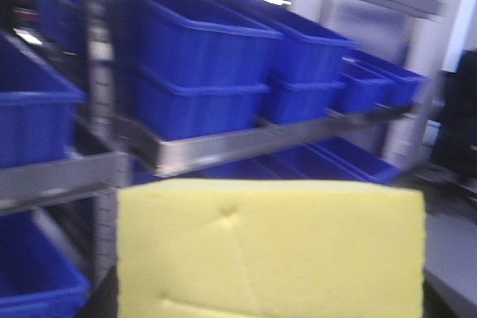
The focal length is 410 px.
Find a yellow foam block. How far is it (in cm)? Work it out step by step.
Position in the image: (265, 286)
Endpoints: (120, 286), (421, 286)
Size in pixels = 421 - 120 = 301 px
Actual size ≈ 5.9 cm
Depth = focal length * actual size / size in pixels = 410 * 5.9 / 301 = 8.0 cm
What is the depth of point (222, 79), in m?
1.131
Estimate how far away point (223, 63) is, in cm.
111.1
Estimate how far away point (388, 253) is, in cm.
8.2
